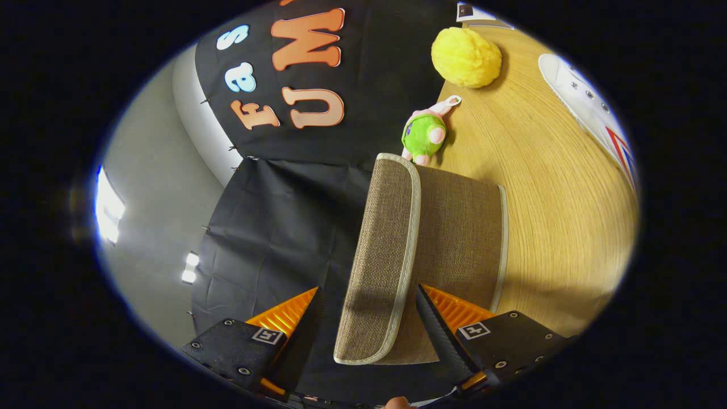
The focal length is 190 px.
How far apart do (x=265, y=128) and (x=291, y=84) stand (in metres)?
0.43

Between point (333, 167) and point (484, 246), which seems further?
point (333, 167)

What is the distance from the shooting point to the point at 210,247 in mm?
926

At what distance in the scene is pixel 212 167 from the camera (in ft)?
5.80

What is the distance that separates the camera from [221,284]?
81.0cm

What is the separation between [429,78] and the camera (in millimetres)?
471

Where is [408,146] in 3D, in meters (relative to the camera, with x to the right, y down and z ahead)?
(0.100, -0.190, 0.438)

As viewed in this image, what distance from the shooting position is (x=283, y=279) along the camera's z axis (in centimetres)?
83.8

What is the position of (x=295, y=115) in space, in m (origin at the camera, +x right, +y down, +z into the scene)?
(-0.373, -0.561, 0.776)

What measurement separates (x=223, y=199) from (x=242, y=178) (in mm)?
238

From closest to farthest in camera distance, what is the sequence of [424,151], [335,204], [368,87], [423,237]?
[423,237], [424,151], [368,87], [335,204]

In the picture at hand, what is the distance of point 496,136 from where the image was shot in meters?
0.22

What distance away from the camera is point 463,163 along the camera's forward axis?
34.2 cm

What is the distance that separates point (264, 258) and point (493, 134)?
111.7 cm

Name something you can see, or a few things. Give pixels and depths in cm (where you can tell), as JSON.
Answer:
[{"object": "green plush toy", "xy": [423, 136], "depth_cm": 38.4}, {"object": "white shoe", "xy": [590, 108]}, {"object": "yellow fluffy ball", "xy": [466, 56]}, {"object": "brown woven storage box", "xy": [443, 238], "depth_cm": 16.6}]

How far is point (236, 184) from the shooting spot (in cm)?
114.4

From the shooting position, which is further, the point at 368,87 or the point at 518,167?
the point at 368,87

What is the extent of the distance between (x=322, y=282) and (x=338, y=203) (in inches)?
19.36
